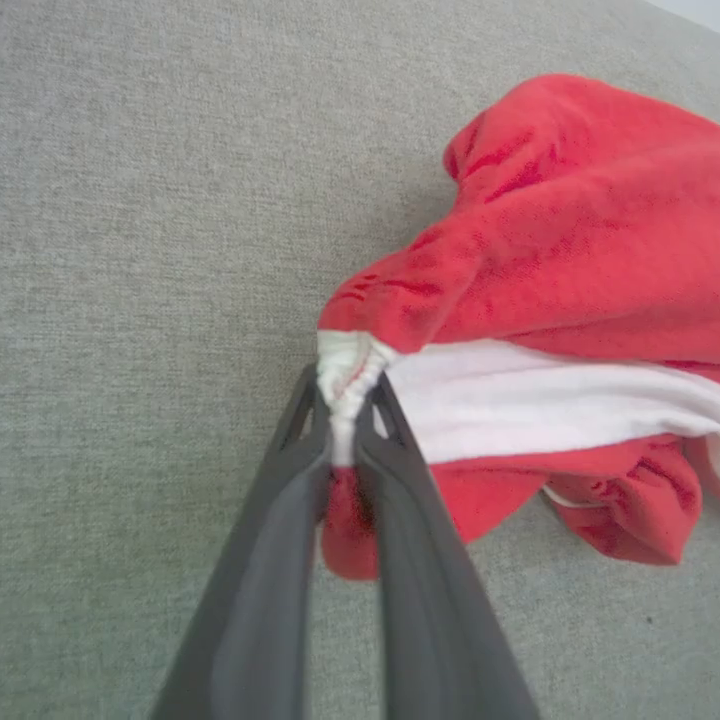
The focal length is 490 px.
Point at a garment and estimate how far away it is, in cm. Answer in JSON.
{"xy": [634, 229], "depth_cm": 12.7}
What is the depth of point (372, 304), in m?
0.101
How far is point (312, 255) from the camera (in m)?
0.157
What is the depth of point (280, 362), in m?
0.142
